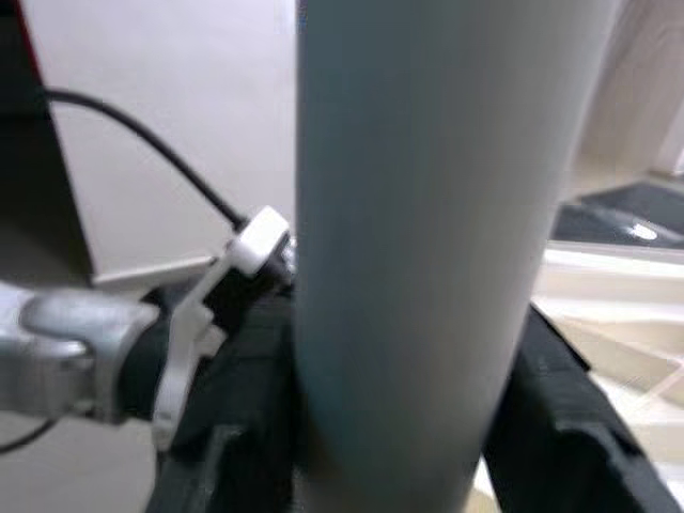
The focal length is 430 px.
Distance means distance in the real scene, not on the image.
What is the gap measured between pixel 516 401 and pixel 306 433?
33 mm

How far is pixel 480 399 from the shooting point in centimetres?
6.1

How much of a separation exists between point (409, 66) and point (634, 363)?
1.186 ft

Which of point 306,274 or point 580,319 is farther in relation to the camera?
point 580,319

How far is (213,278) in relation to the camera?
0.183 meters

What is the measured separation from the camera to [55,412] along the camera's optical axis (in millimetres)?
226

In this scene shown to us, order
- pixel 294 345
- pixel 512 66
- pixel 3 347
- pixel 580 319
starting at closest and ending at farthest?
pixel 512 66, pixel 294 345, pixel 3 347, pixel 580 319

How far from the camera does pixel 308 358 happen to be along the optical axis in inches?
2.49

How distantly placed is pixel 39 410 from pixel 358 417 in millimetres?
241

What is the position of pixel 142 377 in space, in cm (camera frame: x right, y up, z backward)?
(-10.2, -6.5, -22.0)

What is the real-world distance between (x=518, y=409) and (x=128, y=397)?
217 mm

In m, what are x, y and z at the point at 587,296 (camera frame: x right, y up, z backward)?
(0.210, -0.040, -0.369)

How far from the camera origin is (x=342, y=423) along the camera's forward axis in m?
0.062

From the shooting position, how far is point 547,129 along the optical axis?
0.051 meters

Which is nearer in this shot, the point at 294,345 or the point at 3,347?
the point at 294,345

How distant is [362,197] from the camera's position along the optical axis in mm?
53

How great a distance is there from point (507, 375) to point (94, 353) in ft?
0.731

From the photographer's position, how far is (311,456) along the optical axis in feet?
0.228

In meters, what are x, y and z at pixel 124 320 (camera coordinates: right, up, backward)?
(-0.117, -0.038, -0.232)

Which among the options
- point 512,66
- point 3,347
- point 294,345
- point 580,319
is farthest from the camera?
point 580,319

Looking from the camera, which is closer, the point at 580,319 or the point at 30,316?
the point at 30,316

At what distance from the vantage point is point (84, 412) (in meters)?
0.233
